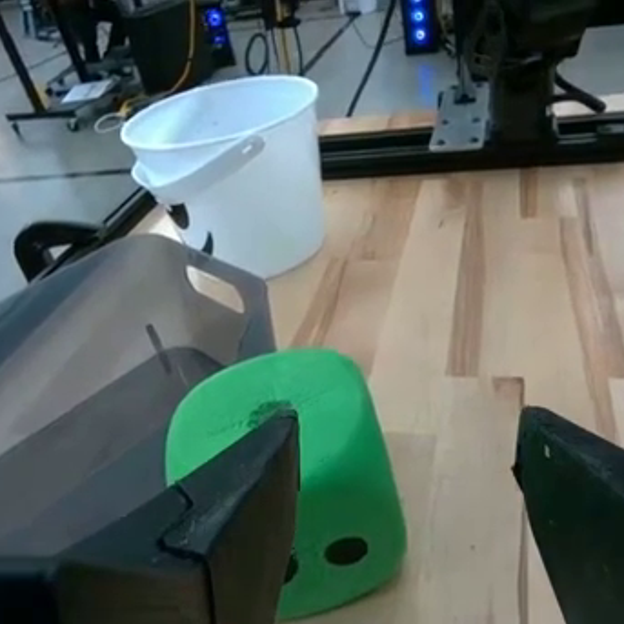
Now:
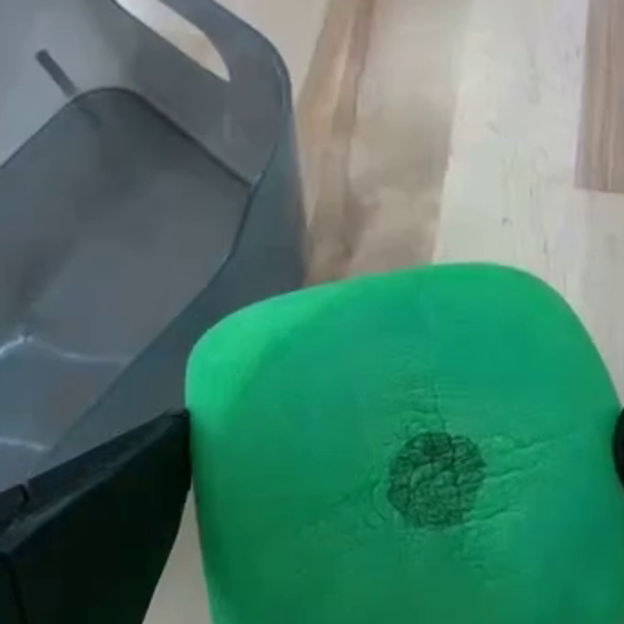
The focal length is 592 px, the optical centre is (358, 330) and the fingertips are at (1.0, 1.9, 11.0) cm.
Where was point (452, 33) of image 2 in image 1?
[379, 313]
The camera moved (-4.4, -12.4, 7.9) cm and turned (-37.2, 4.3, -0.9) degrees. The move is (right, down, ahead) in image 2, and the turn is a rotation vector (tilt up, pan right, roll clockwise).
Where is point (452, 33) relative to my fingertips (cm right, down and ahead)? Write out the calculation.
Same point in image 1: (379, 313)
Lens distortion: small
Corrected for the turn = (379, 313) rotated by (37.2, -4.3, 0.9) degrees = (336, -147)
Parallax in y = -147 − 33 = -180 px
Pixels from centre = -147 − 330 = -477 px
Depth = (focal length × move down − pixels from centre × move ahead) / parallax = (592 × (-12.4) − (-477) × 7.9) / (-180) = (-7340.8 − (-3768.3)) / (-180) = -3572.5 / (-180) = 19.8 cm
Right of the camera = (x − centre x) × depth / focal length = (452 − 358) × 19.8 / 592 = 3.1 cm
Down from the camera = (y − centre y) × depth / focal length = (33 − 330) × 19.8 / 592 = -9.9 cm
From the fingertips = (right, down, depth) − fingertips = (3.1, -9.9, 19.8) − (1.0, 1.9, 11.0) = (2.1, -11.8, 8.8) cm
Between the fingers? no
